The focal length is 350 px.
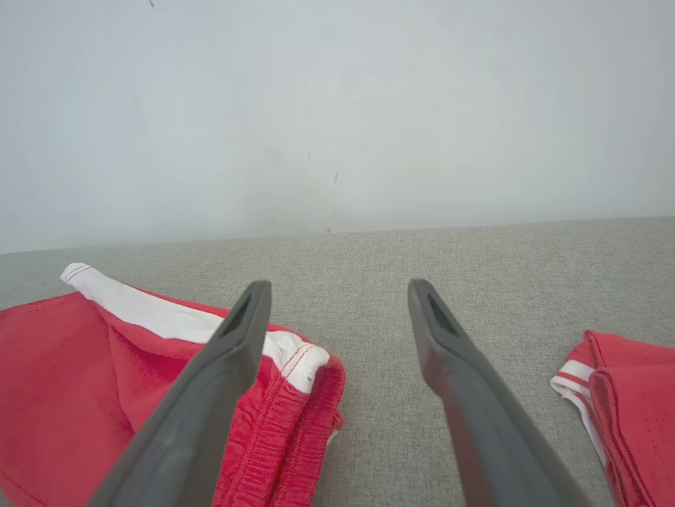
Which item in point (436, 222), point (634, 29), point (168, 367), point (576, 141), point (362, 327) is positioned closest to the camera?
point (168, 367)

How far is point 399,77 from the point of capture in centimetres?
39.7

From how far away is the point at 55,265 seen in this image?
1.356 ft

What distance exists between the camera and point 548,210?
463mm

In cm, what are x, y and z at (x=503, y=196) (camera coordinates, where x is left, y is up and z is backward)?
(-22.6, 7.7, -46.3)

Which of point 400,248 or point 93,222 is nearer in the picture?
point 400,248

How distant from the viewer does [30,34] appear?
43.8 cm

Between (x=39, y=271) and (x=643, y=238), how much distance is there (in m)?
0.64

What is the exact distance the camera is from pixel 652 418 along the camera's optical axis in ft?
0.48

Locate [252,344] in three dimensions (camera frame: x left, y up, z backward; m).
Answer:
(0.021, -0.023, -0.087)

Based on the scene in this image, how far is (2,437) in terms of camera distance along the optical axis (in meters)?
0.19

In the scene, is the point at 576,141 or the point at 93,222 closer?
the point at 576,141

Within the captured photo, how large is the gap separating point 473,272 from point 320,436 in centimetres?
18.4

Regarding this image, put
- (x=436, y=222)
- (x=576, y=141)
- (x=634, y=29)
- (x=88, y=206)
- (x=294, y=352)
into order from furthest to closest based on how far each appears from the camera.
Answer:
(x=88, y=206)
(x=436, y=222)
(x=576, y=141)
(x=634, y=29)
(x=294, y=352)

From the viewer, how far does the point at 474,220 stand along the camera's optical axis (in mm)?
490

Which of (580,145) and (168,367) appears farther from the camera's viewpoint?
(580,145)

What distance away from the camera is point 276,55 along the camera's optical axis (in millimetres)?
406

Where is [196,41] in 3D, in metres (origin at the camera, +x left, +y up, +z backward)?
(0.168, 0.253, -0.411)

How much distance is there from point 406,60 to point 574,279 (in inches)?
11.44

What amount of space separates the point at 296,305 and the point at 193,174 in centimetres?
34.8

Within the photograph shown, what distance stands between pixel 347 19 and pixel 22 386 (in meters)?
0.43

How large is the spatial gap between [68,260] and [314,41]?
0.39 metres

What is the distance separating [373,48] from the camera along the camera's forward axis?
15.12 inches
